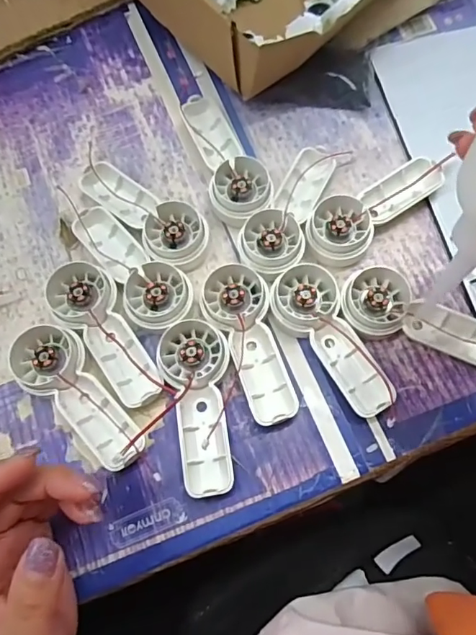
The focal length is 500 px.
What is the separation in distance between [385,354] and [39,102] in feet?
1.159

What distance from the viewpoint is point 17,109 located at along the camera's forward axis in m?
0.430

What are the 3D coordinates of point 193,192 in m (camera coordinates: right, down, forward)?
(-0.035, -0.098, 0.391)

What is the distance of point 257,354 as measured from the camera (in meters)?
0.343

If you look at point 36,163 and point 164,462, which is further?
point 36,163

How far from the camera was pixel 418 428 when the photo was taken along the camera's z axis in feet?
1.061

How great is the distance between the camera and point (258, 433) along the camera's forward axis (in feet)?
1.081

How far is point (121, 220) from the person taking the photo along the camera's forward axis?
370 mm

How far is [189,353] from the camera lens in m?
0.326

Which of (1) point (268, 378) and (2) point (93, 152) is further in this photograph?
(2) point (93, 152)

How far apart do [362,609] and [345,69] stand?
1.299ft

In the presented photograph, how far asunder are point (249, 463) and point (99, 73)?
1.130 ft

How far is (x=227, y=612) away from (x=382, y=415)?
0.688ft

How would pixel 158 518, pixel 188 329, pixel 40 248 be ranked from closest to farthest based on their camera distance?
pixel 158 518 < pixel 188 329 < pixel 40 248

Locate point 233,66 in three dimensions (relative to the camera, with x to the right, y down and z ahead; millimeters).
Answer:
(-3, -186, 369)

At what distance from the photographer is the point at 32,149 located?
1.362 ft

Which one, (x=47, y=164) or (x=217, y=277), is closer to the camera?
(x=217, y=277)

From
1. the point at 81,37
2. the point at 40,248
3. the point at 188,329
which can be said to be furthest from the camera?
the point at 81,37

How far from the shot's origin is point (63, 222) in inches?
15.20

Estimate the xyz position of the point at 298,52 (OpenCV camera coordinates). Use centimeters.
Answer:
(4.4, -19.0, 35.5)

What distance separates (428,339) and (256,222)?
0.482 ft

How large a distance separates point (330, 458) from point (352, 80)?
0.291 meters

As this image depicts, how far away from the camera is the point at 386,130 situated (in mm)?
401
